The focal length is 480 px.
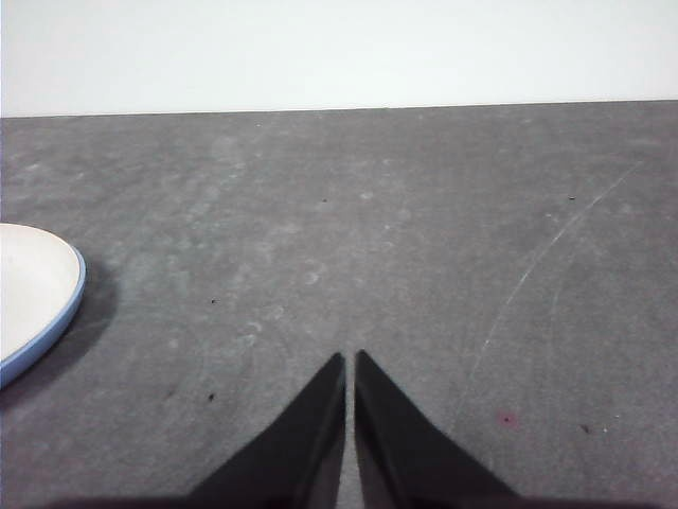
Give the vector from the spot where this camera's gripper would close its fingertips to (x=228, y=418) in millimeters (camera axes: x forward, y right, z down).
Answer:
(130, -64, 58)

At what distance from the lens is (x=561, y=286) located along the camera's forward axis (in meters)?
0.331

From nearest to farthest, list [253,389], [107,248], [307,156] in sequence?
1. [253,389]
2. [107,248]
3. [307,156]

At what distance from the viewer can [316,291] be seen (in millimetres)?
343

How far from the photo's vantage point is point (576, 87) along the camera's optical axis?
2.136ft

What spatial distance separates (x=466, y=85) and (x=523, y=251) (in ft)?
1.224

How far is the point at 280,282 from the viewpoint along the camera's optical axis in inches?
13.92

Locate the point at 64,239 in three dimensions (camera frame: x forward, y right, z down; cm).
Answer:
(42.5, -25.1, -1.2)

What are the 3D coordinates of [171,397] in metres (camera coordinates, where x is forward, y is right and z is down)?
(0.267, -0.098, 0.080)

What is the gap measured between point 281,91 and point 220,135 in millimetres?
119

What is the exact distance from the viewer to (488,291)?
0.332 meters

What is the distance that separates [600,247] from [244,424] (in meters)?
0.290

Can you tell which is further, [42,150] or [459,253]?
[42,150]

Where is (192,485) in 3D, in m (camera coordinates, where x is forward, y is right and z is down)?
(0.223, -0.072, 0.108)

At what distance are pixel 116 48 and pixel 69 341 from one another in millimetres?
522

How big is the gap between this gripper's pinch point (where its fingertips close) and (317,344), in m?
0.177

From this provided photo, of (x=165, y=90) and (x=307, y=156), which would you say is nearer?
(x=307, y=156)

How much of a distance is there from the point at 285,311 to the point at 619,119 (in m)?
0.511

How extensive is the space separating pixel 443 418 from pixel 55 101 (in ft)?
2.477

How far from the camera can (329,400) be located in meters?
0.094

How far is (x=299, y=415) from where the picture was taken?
89 millimetres

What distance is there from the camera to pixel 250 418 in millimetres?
252

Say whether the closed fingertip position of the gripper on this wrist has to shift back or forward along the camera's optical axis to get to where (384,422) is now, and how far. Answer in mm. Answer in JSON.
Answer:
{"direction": "back", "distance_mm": 37}

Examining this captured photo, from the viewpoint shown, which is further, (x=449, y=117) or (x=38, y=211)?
(x=449, y=117)

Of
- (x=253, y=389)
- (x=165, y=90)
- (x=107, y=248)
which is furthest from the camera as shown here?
(x=165, y=90)

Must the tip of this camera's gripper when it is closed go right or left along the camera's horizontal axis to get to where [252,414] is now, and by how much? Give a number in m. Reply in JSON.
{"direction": "left", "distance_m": 0.051}

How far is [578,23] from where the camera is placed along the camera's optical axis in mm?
609
